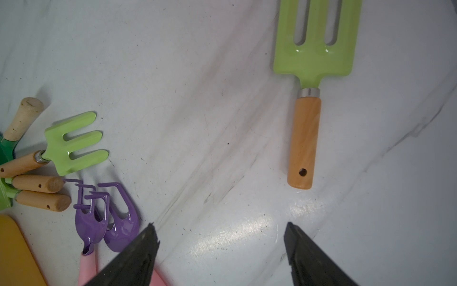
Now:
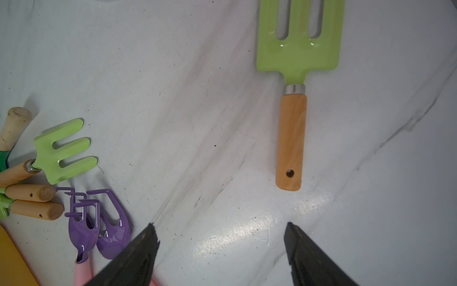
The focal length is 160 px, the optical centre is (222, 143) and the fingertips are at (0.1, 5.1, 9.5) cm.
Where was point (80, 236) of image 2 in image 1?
[87, 228]
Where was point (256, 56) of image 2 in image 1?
[273, 59]
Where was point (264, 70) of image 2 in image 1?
[280, 72]
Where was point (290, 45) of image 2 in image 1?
[306, 50]
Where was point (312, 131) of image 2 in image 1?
[323, 133]
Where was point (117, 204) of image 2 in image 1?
[127, 198]
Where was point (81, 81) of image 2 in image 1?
[95, 75]
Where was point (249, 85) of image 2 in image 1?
[265, 87]
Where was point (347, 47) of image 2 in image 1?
[360, 55]
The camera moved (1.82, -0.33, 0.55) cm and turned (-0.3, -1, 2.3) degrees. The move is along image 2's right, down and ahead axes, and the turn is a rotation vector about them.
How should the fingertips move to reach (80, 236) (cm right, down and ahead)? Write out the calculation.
In image 1: (87, 228)
Lens distortion: small
With the camera's turn undone = (87, 228) rotated by (0.3, 1, -2.3) degrees = (95, 231)
Shift in x = 95 - 80 = 15 px
Pixels from centre = 95 - 222 = -127 px
Depth = (focal length * move right - pixels from centre * move ahead) / shift = (160 * 1.82 - (-127) * 0.55) / 15 = (291.2 - (-69.85)) / 15 = 361.05 / 15 = 24.1 cm
Right of the camera ~ -21.4 cm
Down from the camera ~ 13.1 cm
From the fingertips = (right, down, depth) - fingertips = (-21.4, 13.1, 24.1) - (0.1, 5.1, 9.5) = (-21.5, 8.0, 14.6) cm
Between the fingers? no
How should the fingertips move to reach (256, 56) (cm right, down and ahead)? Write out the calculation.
In image 1: (273, 59)
Lens distortion: small
With the camera's turn undone = (273, 59) rotated by (0.3, 1, -2.3) degrees = (273, 55)
Shift in x = 273 - 256 = 17 px
Pixels from centre = 273 - 222 = 51 px
Depth = (focal length * move right - pixels from centre * move ahead) / shift = (160 * 1.82 - 51 * 0.55) / 17 = (291.2 - 28.05) / 17 = 263.15 / 17 = 15.5 cm
Right of the camera ~ 3.3 cm
Down from the camera ~ -7.8 cm
From the fingertips = (right, down, depth) - fingertips = (3.3, -7.8, 15.5) - (0.1, 5.1, 9.5) = (3.2, -12.9, 6.0) cm
Between the fingers? no
